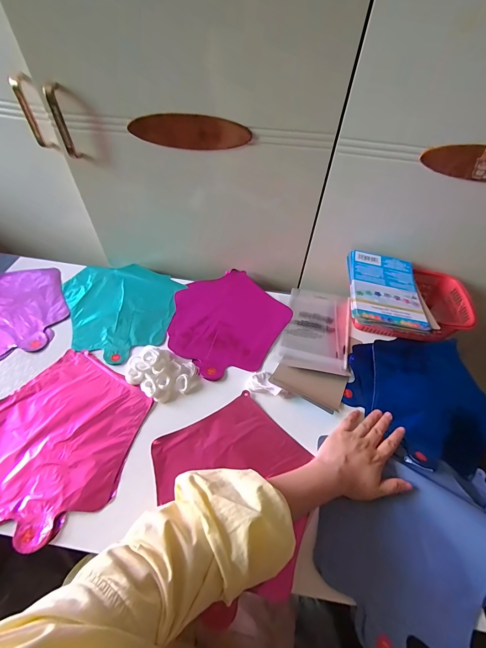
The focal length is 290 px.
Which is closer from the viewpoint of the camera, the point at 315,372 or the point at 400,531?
the point at 400,531

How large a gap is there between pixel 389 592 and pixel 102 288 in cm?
68.1

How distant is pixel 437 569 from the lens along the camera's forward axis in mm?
357

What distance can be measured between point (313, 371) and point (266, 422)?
0.13 m

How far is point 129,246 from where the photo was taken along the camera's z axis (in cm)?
70.4

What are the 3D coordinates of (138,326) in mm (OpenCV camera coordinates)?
(-201, 5, 567)

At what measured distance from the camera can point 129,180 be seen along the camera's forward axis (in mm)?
608

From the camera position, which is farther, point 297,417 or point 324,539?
point 297,417

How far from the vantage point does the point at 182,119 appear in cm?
47.1

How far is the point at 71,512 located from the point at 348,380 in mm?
450

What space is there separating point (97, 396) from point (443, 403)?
58.0 centimetres

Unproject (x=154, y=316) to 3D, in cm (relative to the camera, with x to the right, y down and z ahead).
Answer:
(-17.5, -1.5, 58.1)

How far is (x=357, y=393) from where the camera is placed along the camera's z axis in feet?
1.63

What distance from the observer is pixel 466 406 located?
1.645 ft

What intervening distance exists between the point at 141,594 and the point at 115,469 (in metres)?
0.21

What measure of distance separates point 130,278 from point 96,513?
445mm

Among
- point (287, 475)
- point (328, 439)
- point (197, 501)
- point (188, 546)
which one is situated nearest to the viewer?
point (188, 546)

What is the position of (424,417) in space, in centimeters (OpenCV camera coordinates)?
(30.2, 15.6, 48.9)

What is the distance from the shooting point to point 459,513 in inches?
15.06

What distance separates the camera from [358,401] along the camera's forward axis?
489 mm

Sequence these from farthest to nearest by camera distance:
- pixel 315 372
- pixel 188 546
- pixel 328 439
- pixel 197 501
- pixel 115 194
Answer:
1. pixel 115 194
2. pixel 315 372
3. pixel 328 439
4. pixel 197 501
5. pixel 188 546

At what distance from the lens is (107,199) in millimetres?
607

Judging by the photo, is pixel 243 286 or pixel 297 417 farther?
pixel 243 286
